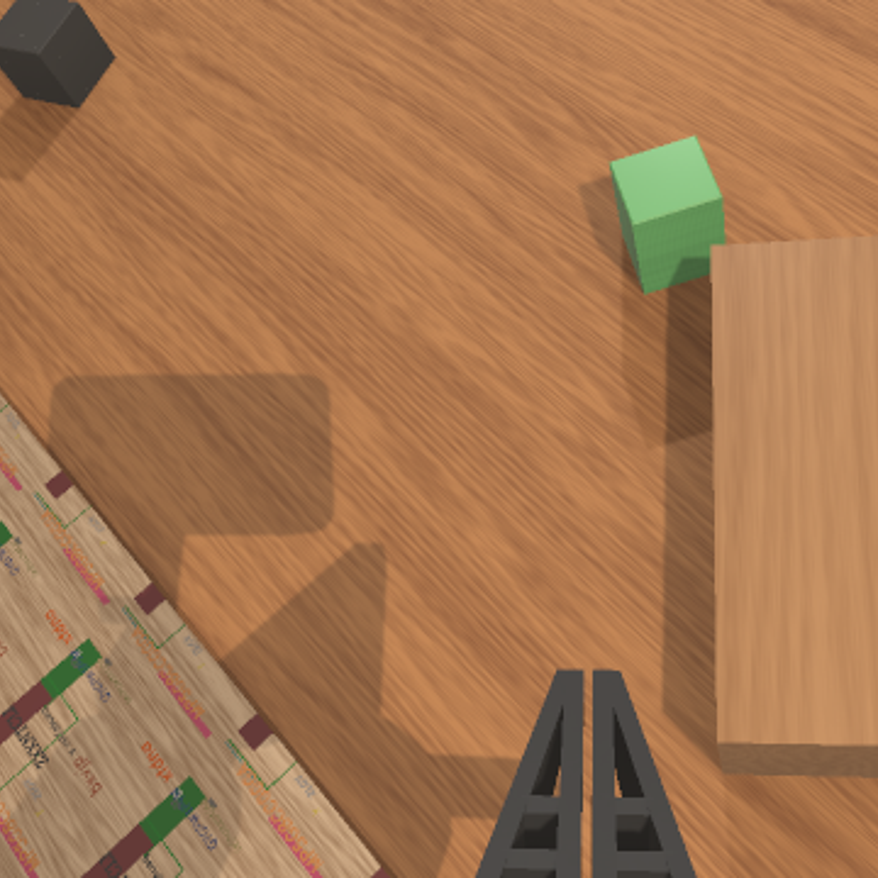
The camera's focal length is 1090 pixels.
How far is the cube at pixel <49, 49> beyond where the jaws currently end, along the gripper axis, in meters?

0.365 m.

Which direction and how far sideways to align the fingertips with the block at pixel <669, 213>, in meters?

0.023 m to the right.

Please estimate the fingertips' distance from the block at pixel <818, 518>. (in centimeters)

17.6 cm.

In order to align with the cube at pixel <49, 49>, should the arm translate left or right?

Left.

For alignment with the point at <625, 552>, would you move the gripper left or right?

Right.

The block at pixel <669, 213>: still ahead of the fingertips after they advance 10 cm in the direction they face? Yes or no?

Yes.

